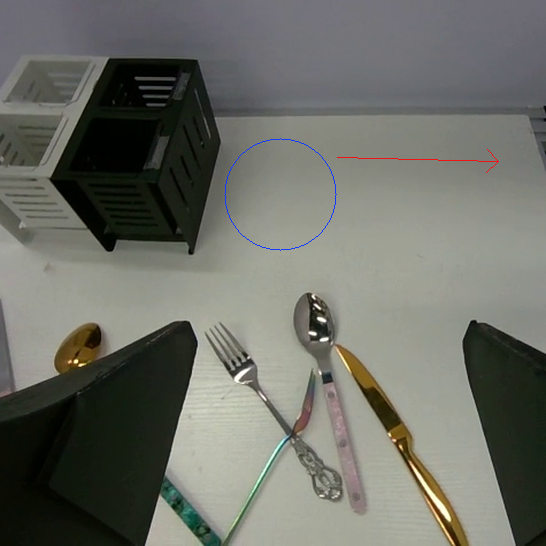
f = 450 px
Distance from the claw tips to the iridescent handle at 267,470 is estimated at 31.5 cm.
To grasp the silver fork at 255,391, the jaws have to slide left.
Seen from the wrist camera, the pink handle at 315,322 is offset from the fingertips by 1.2 cm left.
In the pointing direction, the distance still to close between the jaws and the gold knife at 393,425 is 8.7 cm.
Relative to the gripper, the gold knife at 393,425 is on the right.
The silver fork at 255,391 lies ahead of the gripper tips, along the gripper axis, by 12.1 cm.
